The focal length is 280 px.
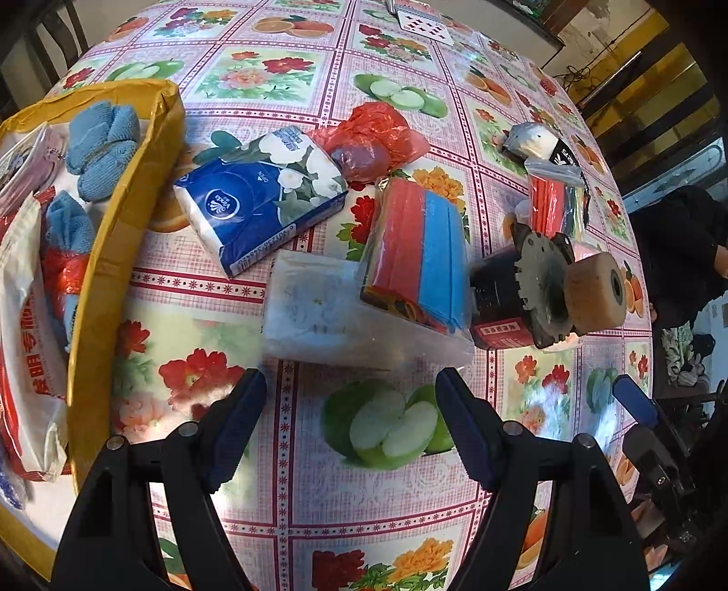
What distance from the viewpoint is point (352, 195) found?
15.9cm

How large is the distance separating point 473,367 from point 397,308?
0.263 ft

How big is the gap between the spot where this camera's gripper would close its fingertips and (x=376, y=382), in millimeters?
18

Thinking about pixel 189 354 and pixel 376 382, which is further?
pixel 376 382

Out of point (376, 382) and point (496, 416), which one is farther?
point (376, 382)

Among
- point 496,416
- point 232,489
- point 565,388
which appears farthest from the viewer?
point 565,388

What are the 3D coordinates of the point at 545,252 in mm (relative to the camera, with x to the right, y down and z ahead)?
(104, -24, 122)

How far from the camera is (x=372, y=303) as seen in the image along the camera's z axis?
0.114m

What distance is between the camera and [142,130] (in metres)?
0.121

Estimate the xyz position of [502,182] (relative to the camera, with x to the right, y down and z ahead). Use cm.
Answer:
(13.2, -10.0, 20.3)

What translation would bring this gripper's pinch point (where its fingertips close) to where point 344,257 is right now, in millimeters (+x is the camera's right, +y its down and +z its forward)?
(-3, -57, 19)

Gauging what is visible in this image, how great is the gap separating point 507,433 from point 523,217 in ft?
0.555

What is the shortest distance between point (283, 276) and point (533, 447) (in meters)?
0.115

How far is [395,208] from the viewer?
0.431 feet

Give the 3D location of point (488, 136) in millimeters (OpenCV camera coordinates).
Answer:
(136, -158, 216)

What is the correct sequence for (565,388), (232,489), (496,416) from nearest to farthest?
(496,416) → (232,489) → (565,388)

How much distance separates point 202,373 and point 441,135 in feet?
0.774

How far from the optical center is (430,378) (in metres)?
0.147

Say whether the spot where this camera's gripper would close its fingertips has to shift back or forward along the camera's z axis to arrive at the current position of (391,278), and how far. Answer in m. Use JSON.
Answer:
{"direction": "back", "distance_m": 0.020}

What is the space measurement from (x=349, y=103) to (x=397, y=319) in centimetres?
17.1

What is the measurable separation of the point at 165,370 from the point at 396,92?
0.267 m

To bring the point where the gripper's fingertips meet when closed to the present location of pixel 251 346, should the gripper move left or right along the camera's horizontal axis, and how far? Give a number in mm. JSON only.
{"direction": "left", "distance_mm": 47}

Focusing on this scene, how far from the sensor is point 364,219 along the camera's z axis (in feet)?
0.517

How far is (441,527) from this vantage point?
12.4 cm

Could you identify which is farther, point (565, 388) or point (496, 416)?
point (565, 388)

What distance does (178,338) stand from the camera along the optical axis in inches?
4.64

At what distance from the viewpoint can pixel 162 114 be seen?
0.097 m
